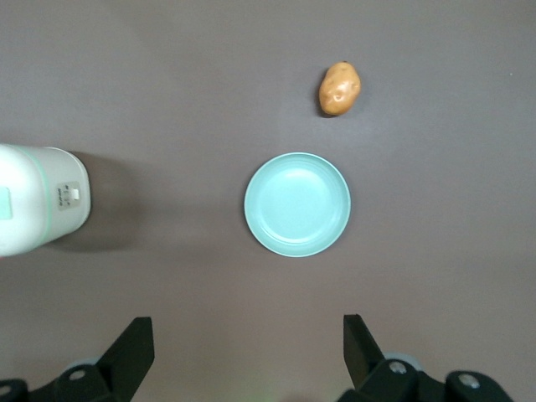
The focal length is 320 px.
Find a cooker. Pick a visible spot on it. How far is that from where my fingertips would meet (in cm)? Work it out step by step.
Where the fingertips would meet: at (251, 312), depth ≈ 15.5 cm
Cooker: at (38, 210), depth ≈ 45.4 cm
Forward = object depth - fingertip depth = 45.4 - 15.5 = 29.9 cm
Right of the fingertips ≈ -32.2 cm
Down from the fingertips ≈ -4.1 cm
Distance = √(forward² + right² + down²) = √(29.9² + (-32.2)² + (-4.1)²) = 44.1 cm
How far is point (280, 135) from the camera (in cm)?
60.9
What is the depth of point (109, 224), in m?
0.624
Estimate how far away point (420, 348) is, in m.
0.678
